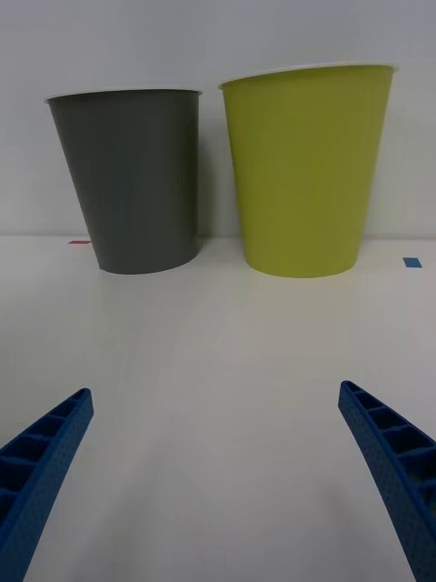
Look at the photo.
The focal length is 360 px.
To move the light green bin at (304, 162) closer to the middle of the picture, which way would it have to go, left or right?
left
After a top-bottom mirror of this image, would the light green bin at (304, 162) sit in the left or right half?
right
